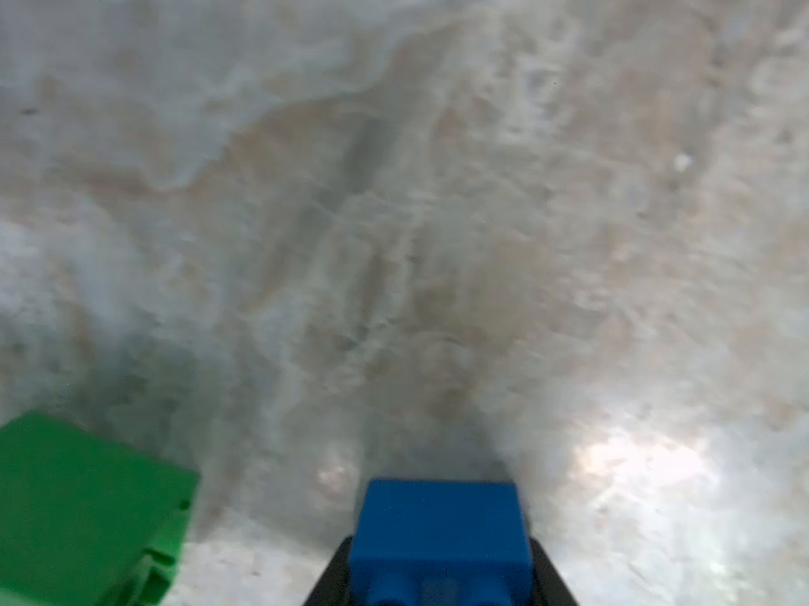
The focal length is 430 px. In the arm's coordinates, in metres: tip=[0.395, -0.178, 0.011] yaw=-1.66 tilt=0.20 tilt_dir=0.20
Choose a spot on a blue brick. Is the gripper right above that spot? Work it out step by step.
Blue brick: pixel (440, 554)
Where the gripper would land: (437, 550)
Offset right in the image ≈ 0.002 m
Offset up in the image ≈ 0.015 m
Image right, in the arm's axes = (cos(yaw), sin(yaw)) = (cos(-1.66), sin(-1.66)) = (-0.089, -0.996)
Image up, in the arm's axes = (-sin(yaw), cos(yaw)) = (0.996, -0.089)
Move = offset right × image right + offset up × image up = 0.002 × (-0.089, -0.996) + 0.015 × (0.996, -0.089) = (0.015, -0.003) m
New position = tip + move = (0.395, -0.178) + (0.015, -0.003) = (0.410, -0.181) m
Distance to move = √(0.015² + (-0.003)²) = 0.015 m
Lined up (within 0.02 m)? 0.015 < 0.02, so yes
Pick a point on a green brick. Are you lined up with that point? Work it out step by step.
Green brick: pixel (9, 545)
Where the gripper would land: (437, 550)
Offset right in the image ≈ -0.070 m
Offset up in the image ≈ 0.019 m
Image right, in the arm's axes = (cos(yaw), sin(yaw)) = (cos(-1.66), sin(-1.66)) = (-0.089, -0.996)
Image up, in the arm's axes = (-sin(yaw), cos(yaw)) = (0.996, -0.089)
Move = offset right × image right + offset up × image up = -0.070 × (-0.089, -0.996) + 0.019 × (0.996, -0.089) = (0.025, 0.068) m
New position = tip + move = (0.395, -0.178) + (0.025, 0.068) = (0.420, -0.110) m
Distance to move = √(0.025² + 0.068²) = 0.072 m
Lined up (within 0.02 m)? 0.072 ≥ 0.02, so no
